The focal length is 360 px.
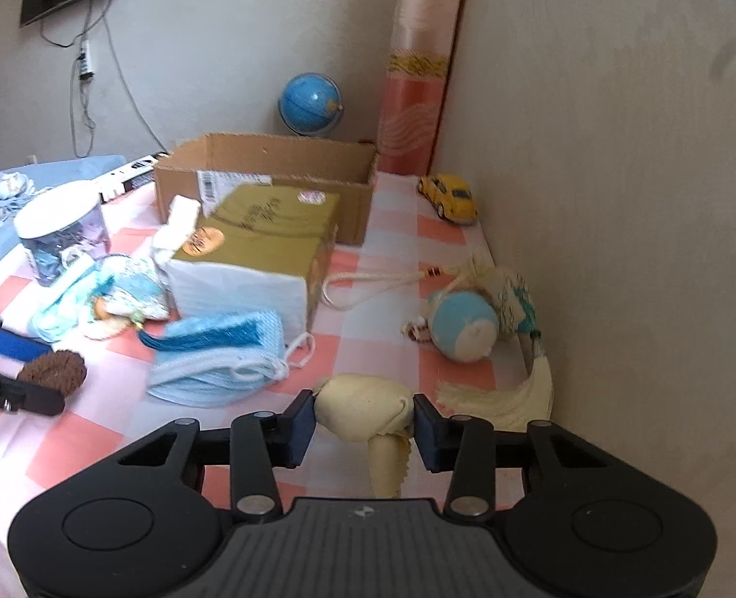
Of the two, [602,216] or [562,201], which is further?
[562,201]

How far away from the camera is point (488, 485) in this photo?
61 mm

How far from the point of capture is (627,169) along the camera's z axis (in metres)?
0.16

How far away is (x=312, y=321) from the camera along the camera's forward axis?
256 mm

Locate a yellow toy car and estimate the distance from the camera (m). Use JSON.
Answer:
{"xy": [449, 197], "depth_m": 0.419}

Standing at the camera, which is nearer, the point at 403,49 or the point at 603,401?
the point at 603,401

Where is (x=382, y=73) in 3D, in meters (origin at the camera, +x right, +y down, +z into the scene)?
(0.053, -0.798, 1.099)

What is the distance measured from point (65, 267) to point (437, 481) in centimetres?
35.4

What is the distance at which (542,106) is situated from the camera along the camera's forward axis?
0.917 feet

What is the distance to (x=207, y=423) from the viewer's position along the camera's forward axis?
0.593 feet

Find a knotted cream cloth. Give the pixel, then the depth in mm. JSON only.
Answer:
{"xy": [363, 408], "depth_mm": 125}

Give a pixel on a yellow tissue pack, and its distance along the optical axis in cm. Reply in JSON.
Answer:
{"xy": [259, 245], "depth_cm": 21.9}

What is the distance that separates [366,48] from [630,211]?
1.22 metres

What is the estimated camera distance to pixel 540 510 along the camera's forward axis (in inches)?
1.96

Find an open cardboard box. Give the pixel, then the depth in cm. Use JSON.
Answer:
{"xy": [265, 177], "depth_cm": 30.4}

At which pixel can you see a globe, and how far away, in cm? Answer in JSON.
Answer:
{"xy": [310, 101], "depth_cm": 99.6}

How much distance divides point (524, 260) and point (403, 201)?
0.20m

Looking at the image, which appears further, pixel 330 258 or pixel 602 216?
pixel 330 258

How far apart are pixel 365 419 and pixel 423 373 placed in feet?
0.38

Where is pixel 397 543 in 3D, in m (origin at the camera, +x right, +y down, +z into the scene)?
(0.005, 0.037, 0.046)

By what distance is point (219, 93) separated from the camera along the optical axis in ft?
3.75

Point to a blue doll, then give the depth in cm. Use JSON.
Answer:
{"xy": [466, 324], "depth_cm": 21.8}

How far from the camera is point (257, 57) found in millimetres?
1063
